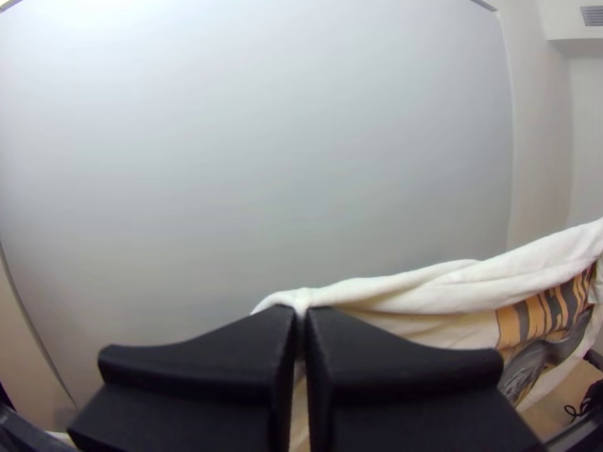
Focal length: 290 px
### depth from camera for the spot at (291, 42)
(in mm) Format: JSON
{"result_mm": 627}

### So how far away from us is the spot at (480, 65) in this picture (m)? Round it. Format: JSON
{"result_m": 0.80}

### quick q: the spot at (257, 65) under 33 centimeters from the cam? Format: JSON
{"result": false}

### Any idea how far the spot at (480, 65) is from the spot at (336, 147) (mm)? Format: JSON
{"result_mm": 696}

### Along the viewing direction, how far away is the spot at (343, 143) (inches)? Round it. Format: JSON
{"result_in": 29}

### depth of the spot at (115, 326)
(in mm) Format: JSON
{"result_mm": 657}

